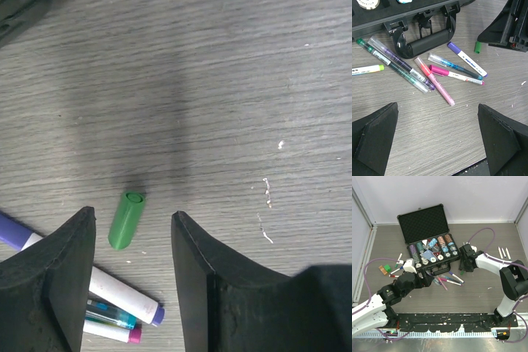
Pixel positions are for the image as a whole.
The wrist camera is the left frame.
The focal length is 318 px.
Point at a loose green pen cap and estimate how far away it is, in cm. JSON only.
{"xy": [127, 219], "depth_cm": 16.0}
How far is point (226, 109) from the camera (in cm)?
13.9
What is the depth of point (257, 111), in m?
0.14
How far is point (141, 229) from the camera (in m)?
0.17
